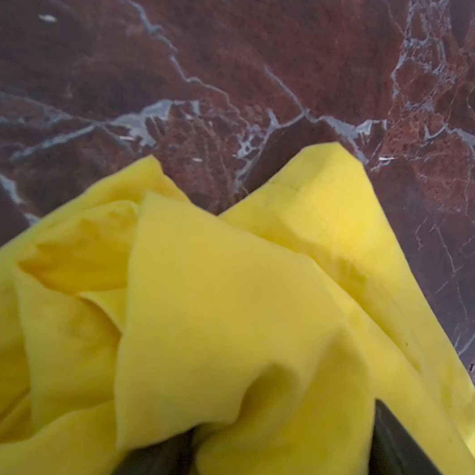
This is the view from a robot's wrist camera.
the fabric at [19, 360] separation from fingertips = 3 inches
